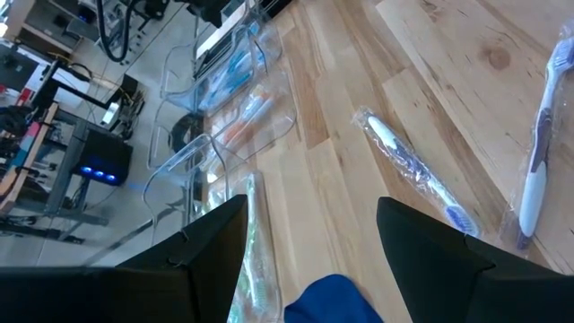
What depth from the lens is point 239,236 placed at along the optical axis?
0.09 metres

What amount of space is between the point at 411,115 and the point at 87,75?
532.1 cm

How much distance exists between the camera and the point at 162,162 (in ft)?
1.82

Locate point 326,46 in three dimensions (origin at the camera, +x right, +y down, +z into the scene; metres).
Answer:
(0.061, -0.195, 0.480)

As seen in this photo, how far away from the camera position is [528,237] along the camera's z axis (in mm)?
225

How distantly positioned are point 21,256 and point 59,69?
2.41 m

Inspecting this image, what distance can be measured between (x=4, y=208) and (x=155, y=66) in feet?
8.46

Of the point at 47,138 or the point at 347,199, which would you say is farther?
the point at 47,138

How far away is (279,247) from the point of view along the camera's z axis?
380 mm

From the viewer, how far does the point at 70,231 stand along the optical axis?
3413 millimetres

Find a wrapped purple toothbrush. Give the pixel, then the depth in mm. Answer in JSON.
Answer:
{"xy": [408, 166], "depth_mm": 310}

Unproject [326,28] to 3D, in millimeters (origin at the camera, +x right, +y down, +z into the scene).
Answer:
(65, -234, 497)

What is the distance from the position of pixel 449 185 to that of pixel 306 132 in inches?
8.34

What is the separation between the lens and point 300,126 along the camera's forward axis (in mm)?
442

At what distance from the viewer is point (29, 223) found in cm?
320.9

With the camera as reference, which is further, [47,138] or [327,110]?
[47,138]

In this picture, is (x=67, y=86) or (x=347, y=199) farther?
(x=67, y=86)

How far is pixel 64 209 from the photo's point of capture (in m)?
3.06
